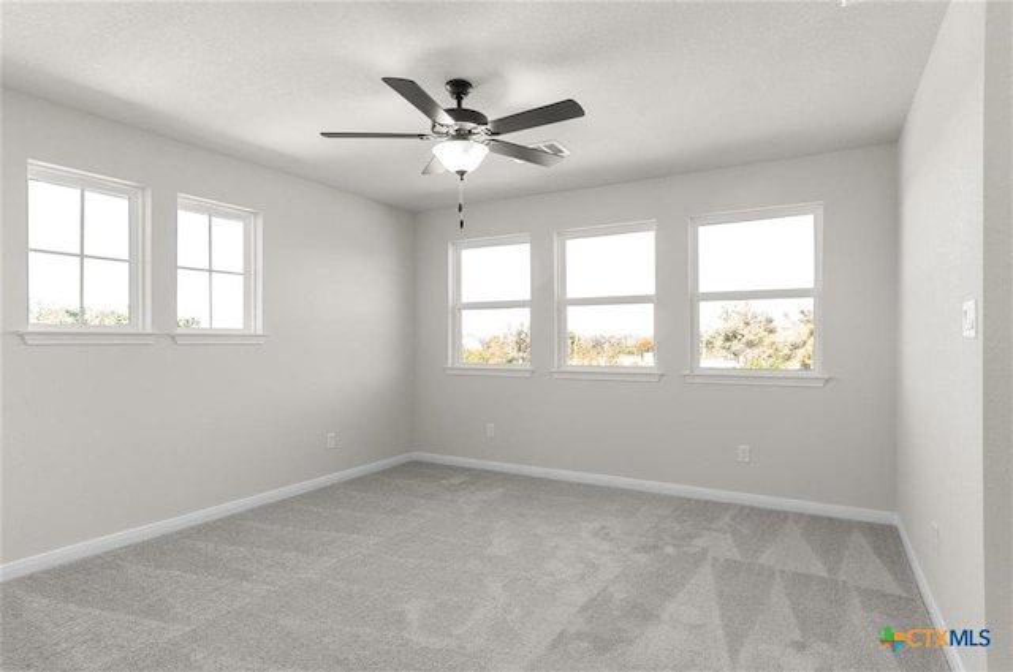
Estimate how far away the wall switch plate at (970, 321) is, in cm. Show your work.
Opposite edges: (969, 299), (969, 338)
Real span ≈ 12.8 cm
Span in the image = 338 - 299 = 39 px
Focal length ≈ 580 px
Distance from the camera = focal length * real span / span in the image = 580 * 12.8 / 39 = 190.4 cm
